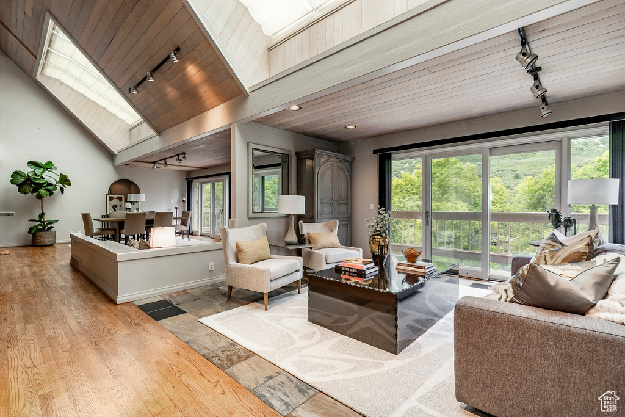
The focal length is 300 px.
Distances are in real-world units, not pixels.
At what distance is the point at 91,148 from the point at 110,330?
7.97 meters

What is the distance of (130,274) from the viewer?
11.0 feet

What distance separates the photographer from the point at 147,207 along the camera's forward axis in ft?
32.5

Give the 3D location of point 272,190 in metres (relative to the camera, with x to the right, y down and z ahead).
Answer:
(-0.69, -0.31, 5.14)

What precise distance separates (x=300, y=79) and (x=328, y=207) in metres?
2.47

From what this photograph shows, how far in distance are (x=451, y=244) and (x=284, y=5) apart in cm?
410

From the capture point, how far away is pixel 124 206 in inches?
356

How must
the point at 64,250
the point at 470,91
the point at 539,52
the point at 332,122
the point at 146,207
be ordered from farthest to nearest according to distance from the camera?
1. the point at 146,207
2. the point at 64,250
3. the point at 332,122
4. the point at 470,91
5. the point at 539,52

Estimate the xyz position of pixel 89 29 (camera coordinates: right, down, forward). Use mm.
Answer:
(-3167, -2548, 4207)

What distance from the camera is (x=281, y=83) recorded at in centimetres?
351

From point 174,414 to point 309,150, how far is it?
13.2ft

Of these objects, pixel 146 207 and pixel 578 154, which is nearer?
pixel 578 154

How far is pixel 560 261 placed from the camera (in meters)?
2.07

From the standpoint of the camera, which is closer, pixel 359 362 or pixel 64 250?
pixel 359 362

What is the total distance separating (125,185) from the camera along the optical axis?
9.20 m

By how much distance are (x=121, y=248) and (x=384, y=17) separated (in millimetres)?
3910

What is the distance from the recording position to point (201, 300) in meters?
3.42

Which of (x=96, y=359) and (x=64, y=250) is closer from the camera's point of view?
(x=96, y=359)

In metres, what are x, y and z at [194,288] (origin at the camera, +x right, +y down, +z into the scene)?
(-1.55, 1.05, 3.89)

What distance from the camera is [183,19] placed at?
337cm

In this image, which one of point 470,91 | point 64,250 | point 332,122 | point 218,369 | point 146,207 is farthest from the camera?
point 146,207

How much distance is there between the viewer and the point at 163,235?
358 cm

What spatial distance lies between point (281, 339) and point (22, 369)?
68.4 inches
